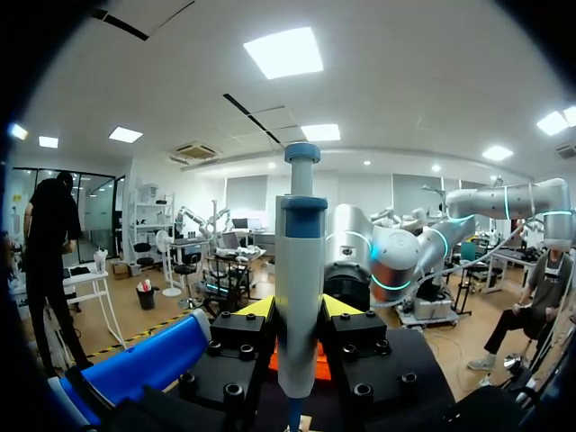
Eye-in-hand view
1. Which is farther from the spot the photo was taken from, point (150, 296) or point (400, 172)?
point (400, 172)
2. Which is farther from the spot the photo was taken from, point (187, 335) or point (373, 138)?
point (373, 138)
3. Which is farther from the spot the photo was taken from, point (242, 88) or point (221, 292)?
point (221, 292)
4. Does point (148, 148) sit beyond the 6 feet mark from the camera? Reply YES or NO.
YES
